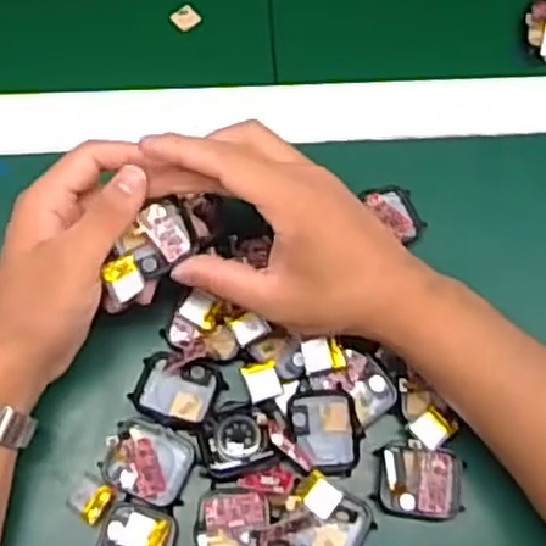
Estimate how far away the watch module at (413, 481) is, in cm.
44.5
